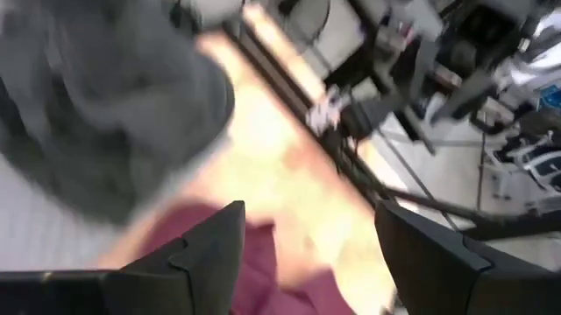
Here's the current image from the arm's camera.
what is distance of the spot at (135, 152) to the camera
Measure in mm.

about 218 millimetres

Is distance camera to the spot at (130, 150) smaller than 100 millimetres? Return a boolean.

false

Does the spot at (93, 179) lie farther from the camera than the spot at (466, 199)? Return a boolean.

false

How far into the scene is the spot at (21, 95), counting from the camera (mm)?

about 200 millimetres

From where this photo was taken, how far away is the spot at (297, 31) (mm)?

about 1960 millimetres

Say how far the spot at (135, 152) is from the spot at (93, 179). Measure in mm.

about 44 millimetres

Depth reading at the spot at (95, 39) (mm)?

about 220 millimetres

